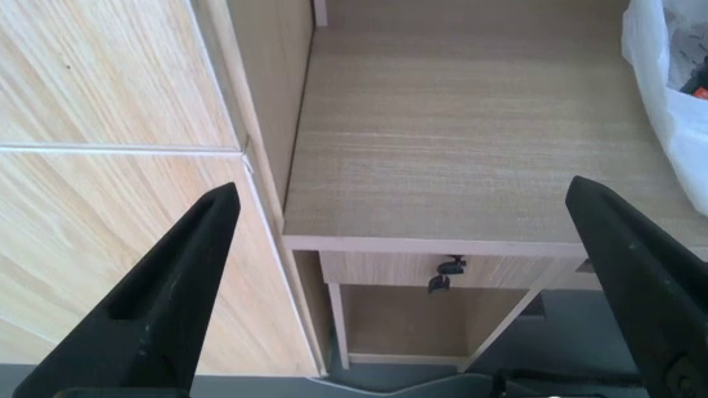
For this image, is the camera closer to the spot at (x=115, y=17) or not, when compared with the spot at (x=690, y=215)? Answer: Yes.
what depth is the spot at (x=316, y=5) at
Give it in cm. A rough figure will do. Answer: Approximately 55 centimetres.
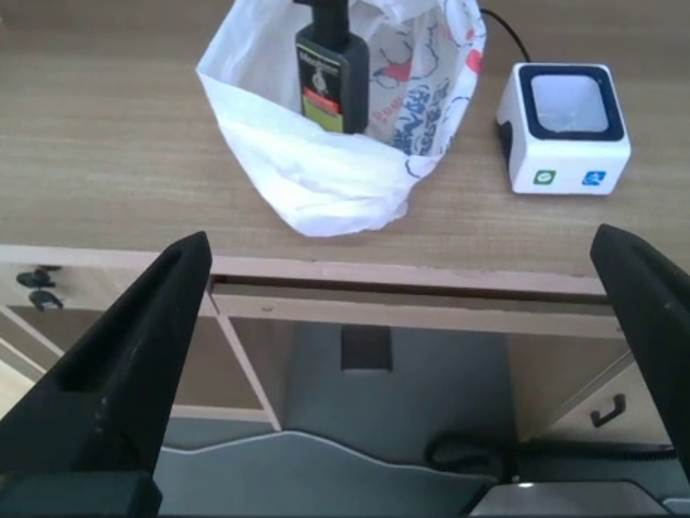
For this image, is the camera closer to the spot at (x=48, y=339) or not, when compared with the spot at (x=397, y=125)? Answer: No.
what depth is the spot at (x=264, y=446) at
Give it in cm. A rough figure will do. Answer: Approximately 101 centimetres.
